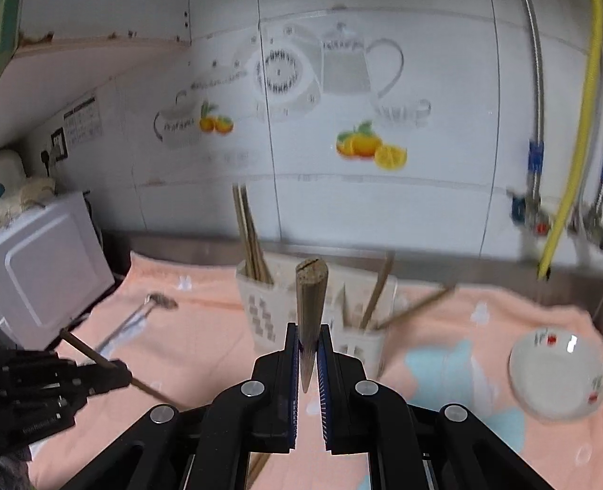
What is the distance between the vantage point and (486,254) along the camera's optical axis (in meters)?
0.396

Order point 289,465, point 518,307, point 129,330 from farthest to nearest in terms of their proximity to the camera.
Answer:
1. point 129,330
2. point 518,307
3. point 289,465

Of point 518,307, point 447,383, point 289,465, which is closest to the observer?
point 289,465

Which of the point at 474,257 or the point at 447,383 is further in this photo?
the point at 474,257

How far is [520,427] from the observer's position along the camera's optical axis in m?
0.237

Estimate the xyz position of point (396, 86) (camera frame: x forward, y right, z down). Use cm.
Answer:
(33.1, 12.5, -21.1)

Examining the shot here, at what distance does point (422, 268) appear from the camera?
0.418m

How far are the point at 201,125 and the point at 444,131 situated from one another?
1.226ft

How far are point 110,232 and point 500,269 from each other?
82.2 centimetres

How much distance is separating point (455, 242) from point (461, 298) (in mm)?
89

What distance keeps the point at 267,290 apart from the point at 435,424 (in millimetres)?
283

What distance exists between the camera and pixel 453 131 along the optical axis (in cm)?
33.4

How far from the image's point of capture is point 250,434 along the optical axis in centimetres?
6.3

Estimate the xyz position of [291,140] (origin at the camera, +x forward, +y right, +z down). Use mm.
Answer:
(412, -15, -154)

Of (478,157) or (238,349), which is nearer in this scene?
(478,157)

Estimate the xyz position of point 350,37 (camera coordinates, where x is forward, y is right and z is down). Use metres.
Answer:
(0.313, 0.065, -0.279)

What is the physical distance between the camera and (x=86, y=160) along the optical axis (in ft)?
1.825

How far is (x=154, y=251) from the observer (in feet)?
1.895

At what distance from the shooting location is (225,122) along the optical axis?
42.4 centimetres

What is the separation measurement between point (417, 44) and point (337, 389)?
15.71 inches

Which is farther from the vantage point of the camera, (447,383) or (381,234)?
(381,234)

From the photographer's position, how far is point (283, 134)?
1.348ft

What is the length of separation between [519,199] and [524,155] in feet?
0.214
